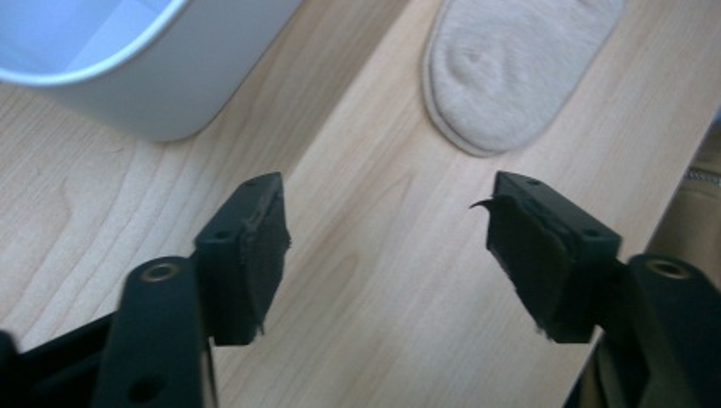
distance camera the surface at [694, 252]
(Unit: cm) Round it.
around 20 cm
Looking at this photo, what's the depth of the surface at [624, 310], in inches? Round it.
around 3 in
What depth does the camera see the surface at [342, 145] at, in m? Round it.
around 0.18 m
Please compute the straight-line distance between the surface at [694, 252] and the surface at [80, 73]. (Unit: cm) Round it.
around 29 cm
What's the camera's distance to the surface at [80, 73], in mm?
around 101 mm
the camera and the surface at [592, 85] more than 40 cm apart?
no
